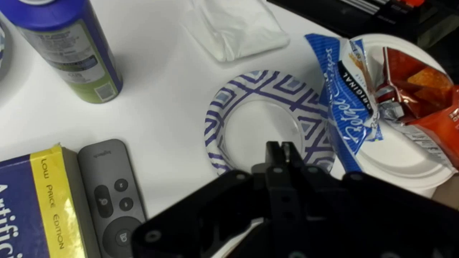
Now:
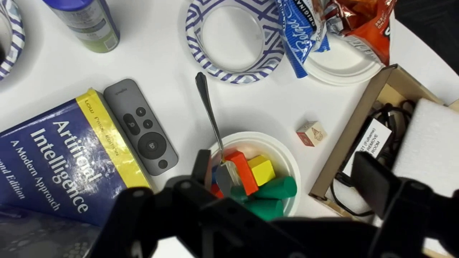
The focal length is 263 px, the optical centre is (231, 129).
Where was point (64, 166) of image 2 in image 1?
out of view
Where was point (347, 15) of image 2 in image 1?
[406, 100]
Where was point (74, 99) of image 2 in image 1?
[28, 156]
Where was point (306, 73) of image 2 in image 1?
[359, 169]
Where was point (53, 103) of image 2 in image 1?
[9, 156]
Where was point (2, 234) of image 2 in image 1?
out of view
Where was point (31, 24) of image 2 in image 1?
[18, 60]
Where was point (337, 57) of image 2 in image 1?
[393, 152]
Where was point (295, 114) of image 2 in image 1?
hidden
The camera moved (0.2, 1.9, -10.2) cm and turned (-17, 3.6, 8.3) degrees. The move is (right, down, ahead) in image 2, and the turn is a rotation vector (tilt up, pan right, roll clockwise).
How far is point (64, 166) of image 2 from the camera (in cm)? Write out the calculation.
Match in image 1: out of view, so can't triangulate
Estimated depth ≈ 31.1 cm
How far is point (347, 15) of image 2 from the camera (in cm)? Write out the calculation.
Match in image 1: (406, 100)
Lens distortion: small
Without the rotation = (406, 100) rotated by (17, -3.6, -8.3) degrees = (386, -7)
Disparity in x = 386 − 347 = 39 px
Pixels from centre = 386 − 231 = 155 px
Depth = (focal length × move right − pixels from centre × move ahead) / disparity = (263 × 0.2 − 155 × (-10.2)) / 39 = (52.6 − (-1581)) / 39 = 1633.6 / 39 = 41.9 cm
